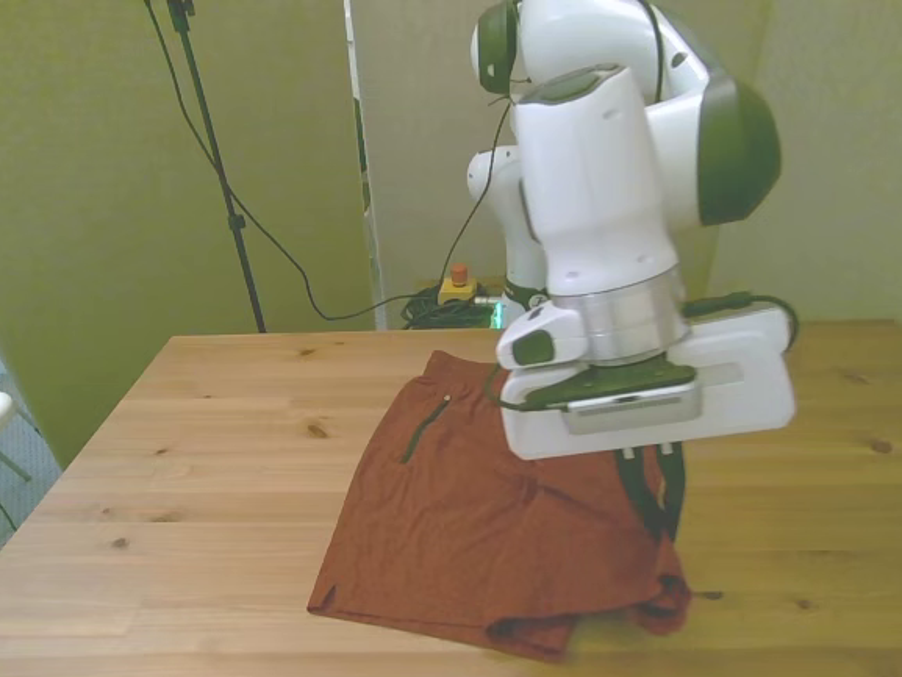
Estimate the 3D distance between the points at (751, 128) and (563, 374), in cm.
20.5
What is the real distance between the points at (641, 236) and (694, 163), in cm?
9.1
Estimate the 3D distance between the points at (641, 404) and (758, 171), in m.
0.177
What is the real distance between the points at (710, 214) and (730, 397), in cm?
13.4
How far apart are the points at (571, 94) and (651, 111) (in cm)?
11.7
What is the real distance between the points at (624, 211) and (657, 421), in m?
0.151
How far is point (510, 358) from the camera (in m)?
0.434
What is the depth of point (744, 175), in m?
0.419
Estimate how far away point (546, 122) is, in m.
0.368
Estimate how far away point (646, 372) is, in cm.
41.3
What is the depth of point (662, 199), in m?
0.382
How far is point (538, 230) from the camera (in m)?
0.405
